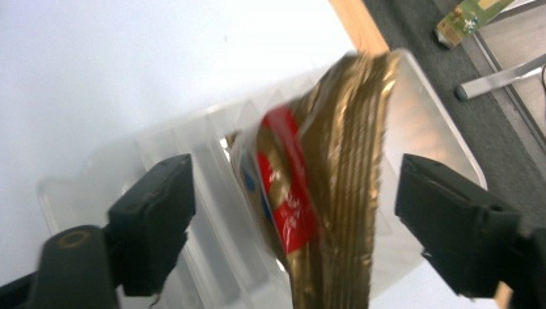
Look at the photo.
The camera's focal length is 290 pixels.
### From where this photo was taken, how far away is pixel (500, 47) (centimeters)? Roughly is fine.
128

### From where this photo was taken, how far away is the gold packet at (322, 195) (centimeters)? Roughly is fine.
6

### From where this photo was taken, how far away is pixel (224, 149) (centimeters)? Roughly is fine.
25

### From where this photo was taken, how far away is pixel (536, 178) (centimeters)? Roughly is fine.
116

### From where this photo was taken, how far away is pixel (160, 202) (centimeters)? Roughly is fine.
7

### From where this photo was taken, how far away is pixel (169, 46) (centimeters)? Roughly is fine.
26

